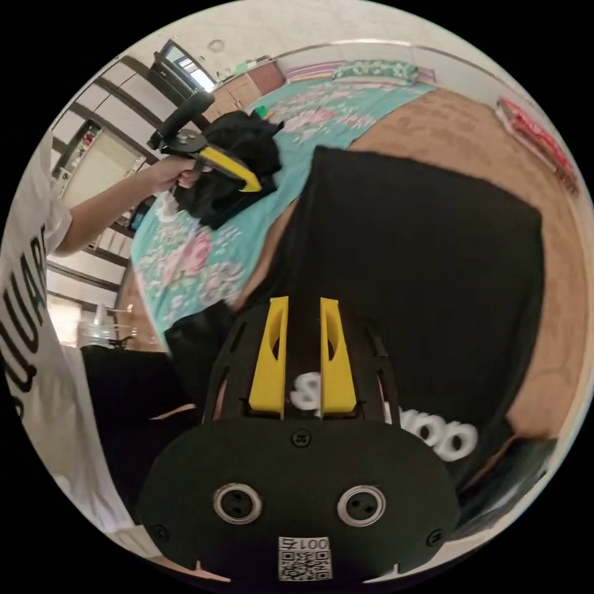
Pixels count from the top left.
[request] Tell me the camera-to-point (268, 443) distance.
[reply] 4.3 cm
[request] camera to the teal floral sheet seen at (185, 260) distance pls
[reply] 46.4 cm
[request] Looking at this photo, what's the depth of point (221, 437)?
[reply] 4.3 cm
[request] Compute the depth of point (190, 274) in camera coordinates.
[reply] 43.9 cm
